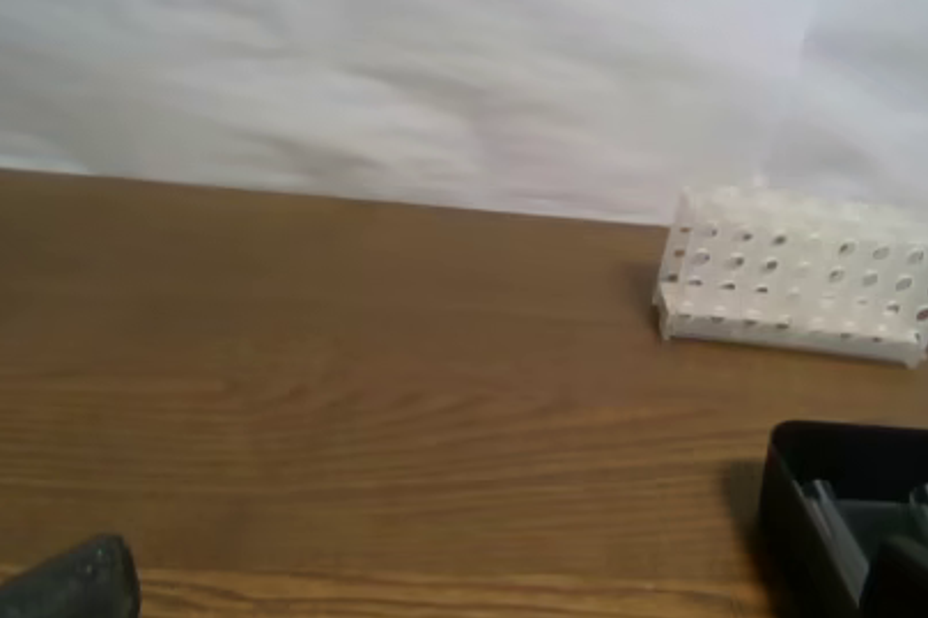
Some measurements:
the white perforated rack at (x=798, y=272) lateral side relative to the gripper	Right.
